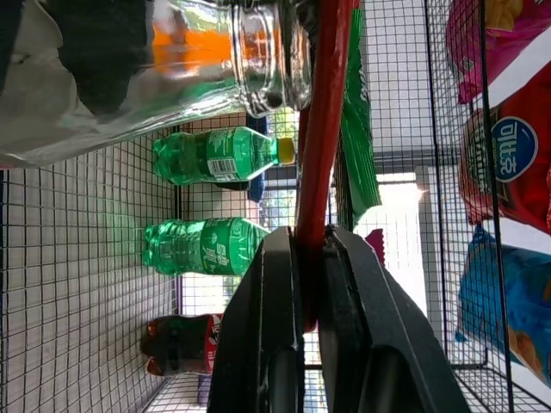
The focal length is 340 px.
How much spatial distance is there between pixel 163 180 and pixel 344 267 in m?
0.366

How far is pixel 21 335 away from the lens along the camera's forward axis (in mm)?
201

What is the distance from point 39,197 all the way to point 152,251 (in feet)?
0.468

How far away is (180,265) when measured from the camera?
34.2 centimetres

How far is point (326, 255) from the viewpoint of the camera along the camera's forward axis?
0.255ft

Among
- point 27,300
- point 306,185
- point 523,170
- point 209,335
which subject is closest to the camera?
point 306,185

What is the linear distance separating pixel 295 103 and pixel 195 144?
29.2cm

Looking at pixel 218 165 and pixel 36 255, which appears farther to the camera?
pixel 218 165

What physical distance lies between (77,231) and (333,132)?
0.245 meters

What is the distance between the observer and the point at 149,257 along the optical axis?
35.0cm

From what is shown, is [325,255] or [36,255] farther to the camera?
[36,255]

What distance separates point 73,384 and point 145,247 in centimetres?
14.4

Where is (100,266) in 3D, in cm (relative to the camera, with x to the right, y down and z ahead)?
(-14.3, 5.0, 28.2)

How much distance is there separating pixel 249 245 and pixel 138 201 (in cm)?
12.3

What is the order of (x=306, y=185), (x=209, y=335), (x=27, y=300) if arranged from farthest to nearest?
(x=209, y=335) > (x=27, y=300) > (x=306, y=185)

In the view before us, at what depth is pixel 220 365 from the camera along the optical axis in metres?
0.059

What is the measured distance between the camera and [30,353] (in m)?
0.206

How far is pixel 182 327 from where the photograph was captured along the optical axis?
348mm

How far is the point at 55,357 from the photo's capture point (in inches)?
8.91

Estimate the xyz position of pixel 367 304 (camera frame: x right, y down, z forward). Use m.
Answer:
(0.018, 0.018, 0.063)

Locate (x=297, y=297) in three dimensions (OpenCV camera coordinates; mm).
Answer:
(5, 18, 66)

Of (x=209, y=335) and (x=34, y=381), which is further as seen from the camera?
(x=209, y=335)

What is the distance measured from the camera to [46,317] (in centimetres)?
22.1
